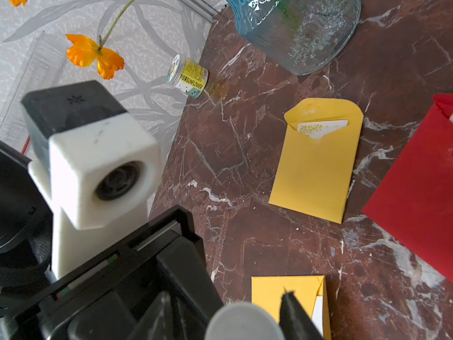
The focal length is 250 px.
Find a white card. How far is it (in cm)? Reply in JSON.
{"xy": [315, 130], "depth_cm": 32.0}
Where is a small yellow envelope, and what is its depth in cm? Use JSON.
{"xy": [308, 287], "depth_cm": 26.8}
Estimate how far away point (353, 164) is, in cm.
26.7
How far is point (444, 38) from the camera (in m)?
0.233
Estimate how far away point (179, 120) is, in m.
0.819
